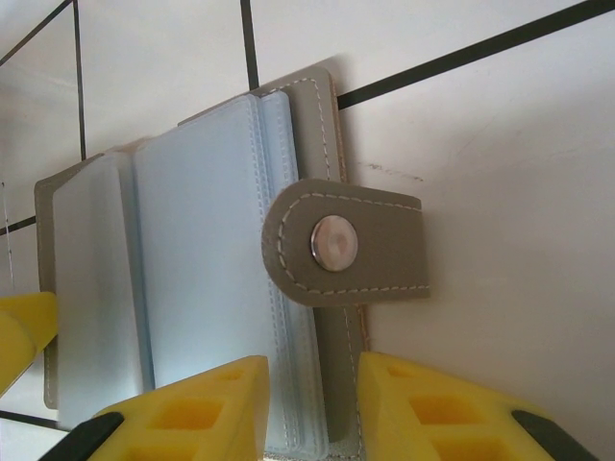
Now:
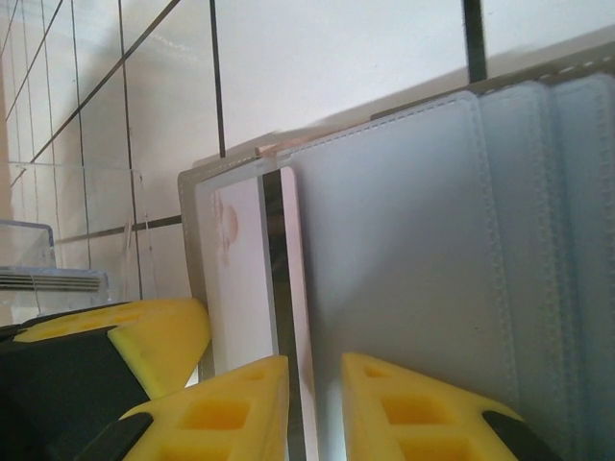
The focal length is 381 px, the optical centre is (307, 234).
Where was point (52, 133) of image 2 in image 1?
out of view
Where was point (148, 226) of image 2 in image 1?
[8, 230]
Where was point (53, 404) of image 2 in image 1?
out of view
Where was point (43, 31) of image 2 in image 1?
out of view
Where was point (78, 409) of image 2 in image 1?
out of view
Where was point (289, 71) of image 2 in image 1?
[133, 85]
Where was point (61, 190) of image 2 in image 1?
out of view
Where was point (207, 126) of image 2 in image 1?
[67, 132]
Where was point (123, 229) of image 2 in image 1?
out of view
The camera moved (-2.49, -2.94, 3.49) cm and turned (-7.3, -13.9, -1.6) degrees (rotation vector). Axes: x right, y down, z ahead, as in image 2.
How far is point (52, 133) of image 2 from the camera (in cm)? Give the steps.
Same point in image 1: out of view, so can't triangulate
Depth by eye ≈ 36.4 cm
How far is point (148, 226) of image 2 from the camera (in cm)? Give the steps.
Same point in image 1: (8, 230)
Lens distortion: small
Without the rotation = (8, 230) rotated by (7.3, 13.9, 1.6) degrees = (134, 179)
Parallax in y = 179 - 226 = -47 px
Pixels from centre = 179 - 234 = -55 px
Depth = (focal length · move down - pixels from centre · move ahead) / parallax = (381 · (-2.94) - (-55) · 3.49) / (-47) = (-1120.14 - (-191.95)) / (-47) = -928.19 / (-47) = 19.7 cm
